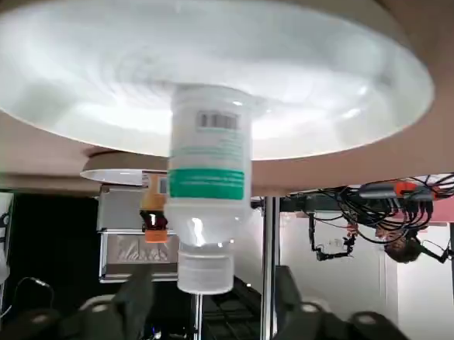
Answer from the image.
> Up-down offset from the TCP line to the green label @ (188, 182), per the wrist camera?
51 mm up
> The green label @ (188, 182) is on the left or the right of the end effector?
Left
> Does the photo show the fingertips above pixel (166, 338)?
Yes
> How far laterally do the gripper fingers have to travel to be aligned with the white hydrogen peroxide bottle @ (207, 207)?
2 mm to the left
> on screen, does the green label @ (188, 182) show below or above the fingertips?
Above
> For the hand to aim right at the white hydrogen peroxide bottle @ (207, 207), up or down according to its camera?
Up
